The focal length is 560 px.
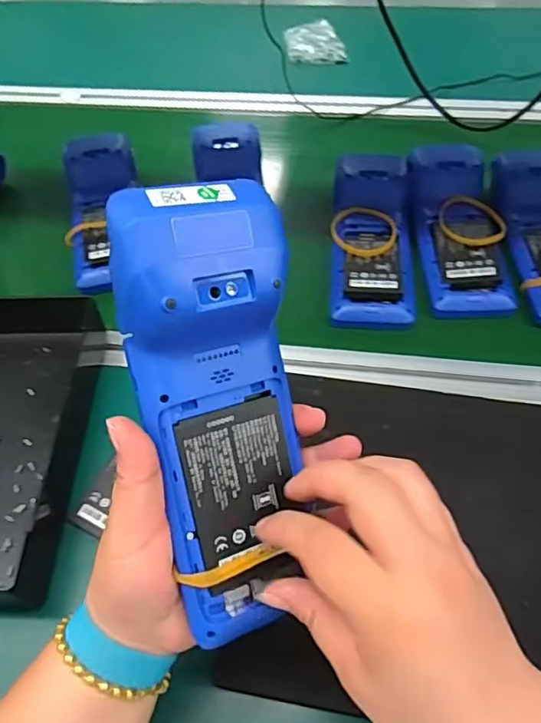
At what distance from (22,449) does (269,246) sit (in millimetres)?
322

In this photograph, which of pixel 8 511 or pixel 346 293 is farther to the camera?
pixel 346 293

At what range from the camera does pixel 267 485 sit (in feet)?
0.966

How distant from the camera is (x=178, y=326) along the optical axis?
251 mm

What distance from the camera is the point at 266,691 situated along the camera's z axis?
363 millimetres

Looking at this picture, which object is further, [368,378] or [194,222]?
[368,378]

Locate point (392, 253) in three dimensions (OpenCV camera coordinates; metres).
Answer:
(0.125, -0.110, 0.573)

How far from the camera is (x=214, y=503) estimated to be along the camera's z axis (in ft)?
0.923

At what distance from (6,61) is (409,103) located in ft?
2.577

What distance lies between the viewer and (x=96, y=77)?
1130 millimetres

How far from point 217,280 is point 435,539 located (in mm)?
152

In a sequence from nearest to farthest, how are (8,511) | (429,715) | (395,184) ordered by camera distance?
(429,715) → (8,511) → (395,184)

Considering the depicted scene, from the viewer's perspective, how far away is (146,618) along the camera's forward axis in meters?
0.281

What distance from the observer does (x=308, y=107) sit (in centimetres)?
74.3

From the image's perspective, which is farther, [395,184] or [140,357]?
[395,184]

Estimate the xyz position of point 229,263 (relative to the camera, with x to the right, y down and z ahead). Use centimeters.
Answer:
(-1.9, -4.4, 25.4)

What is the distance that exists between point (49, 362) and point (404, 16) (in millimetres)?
864

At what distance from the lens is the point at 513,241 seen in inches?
22.82

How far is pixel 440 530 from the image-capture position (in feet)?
0.838

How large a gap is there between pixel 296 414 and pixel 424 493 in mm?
80

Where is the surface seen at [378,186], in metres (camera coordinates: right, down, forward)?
(0.117, -0.190, 0.610)

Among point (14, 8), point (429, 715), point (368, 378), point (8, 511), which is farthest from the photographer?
point (14, 8)

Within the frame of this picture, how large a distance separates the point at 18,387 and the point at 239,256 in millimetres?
337
